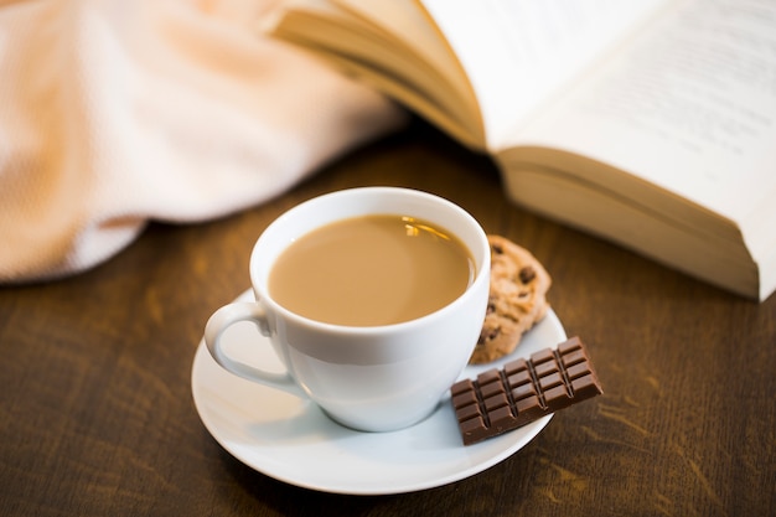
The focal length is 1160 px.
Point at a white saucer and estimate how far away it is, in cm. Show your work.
Pixel: (332, 444)
Endpoints: (202, 418), (529, 440)
Apparent span = √((529 − 202)² + (440 − 418)²) = 328 px
Physical span ≈ 12.7 cm
Distance from the camera = focal length × physical span / apparent span = 1160 × 12.7 / 328 = 44.9 cm
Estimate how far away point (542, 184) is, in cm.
58.8
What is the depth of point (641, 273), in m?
0.552
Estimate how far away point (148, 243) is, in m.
0.611
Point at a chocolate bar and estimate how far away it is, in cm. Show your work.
Pixel: (523, 391)
Endpoints: (456, 417), (591, 365)
Apparent span = √((591 − 456)² + (417 − 365)²) = 145 px
Physical span ≈ 5.6 cm
Distance from the camera = focal length × physical span / apparent span = 1160 × 5.6 / 145 = 44.8 cm
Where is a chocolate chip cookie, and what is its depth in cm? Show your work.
Pixel: (511, 299)
Endpoints: (496, 358), (523, 248)
Apparent span = √((523 − 496)² + (358 − 248)²) = 113 px
Physical span ≈ 4.8 cm
Distance from the camera = focal length × physical span / apparent span = 1160 × 4.8 / 113 = 49.3 cm
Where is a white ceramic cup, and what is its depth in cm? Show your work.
Pixel: (361, 353)
Endpoints: (215, 356), (487, 294)
Apparent span = √((487 − 215)² + (356 − 294)²) = 279 px
Physical span ≈ 10.5 cm
Distance from the camera = focal length × physical span / apparent span = 1160 × 10.5 / 279 = 43.7 cm
